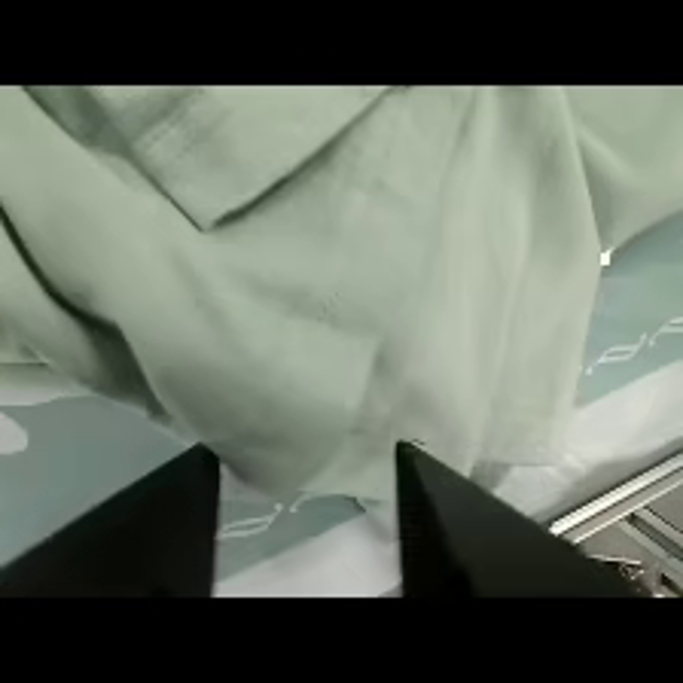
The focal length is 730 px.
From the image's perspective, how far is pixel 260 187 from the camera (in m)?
0.164

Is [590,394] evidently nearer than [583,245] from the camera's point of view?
No

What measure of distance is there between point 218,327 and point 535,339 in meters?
0.118

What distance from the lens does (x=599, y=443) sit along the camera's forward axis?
0.337 meters

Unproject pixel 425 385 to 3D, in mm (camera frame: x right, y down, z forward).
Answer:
(30, 9, 203)

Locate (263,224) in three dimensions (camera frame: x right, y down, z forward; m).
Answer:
(-0.013, -0.030, 0.168)

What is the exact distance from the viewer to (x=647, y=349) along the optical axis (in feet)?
1.063

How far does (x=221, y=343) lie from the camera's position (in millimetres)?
163

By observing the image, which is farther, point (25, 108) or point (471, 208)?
point (471, 208)

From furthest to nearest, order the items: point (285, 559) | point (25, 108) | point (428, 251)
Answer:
point (285, 559), point (428, 251), point (25, 108)

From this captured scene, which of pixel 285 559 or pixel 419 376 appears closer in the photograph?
pixel 419 376

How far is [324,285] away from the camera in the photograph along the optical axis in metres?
0.175

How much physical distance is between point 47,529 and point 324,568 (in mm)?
112

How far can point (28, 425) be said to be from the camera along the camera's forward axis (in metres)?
0.209

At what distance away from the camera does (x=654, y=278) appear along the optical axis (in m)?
0.306

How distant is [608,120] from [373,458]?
0.407ft

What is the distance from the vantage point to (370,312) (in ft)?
0.601

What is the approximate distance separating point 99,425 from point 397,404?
8.9 cm

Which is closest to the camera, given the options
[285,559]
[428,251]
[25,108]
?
[25,108]

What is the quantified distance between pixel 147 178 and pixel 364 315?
2.39 inches

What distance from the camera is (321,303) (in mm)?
176

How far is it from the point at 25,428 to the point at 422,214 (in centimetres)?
12.6

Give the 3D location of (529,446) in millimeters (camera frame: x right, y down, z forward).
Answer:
(76, 34, 266)
